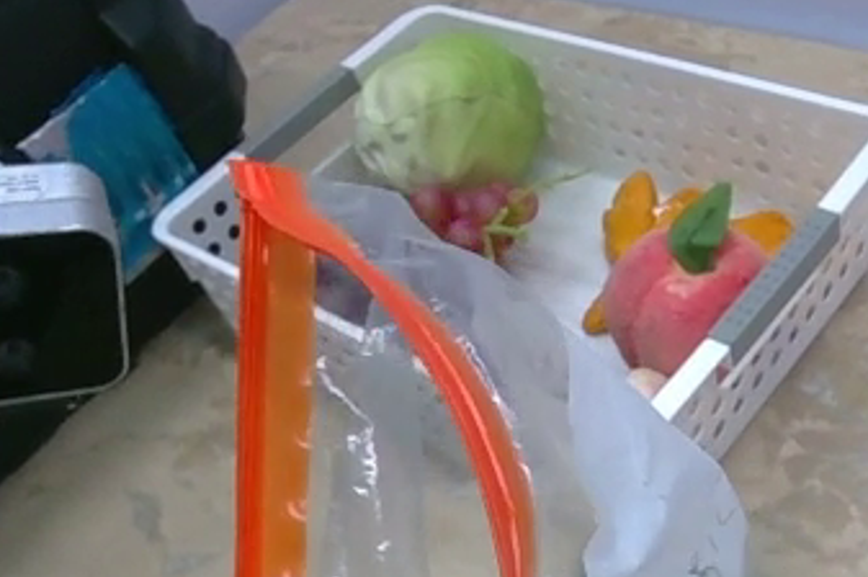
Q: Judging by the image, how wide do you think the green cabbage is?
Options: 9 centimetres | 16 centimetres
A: 9 centimetres
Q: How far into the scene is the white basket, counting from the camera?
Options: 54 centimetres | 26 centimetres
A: 54 centimetres
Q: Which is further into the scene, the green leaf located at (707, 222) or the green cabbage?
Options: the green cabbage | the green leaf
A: the green cabbage
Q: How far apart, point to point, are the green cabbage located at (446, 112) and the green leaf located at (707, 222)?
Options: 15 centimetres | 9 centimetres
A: 15 centimetres
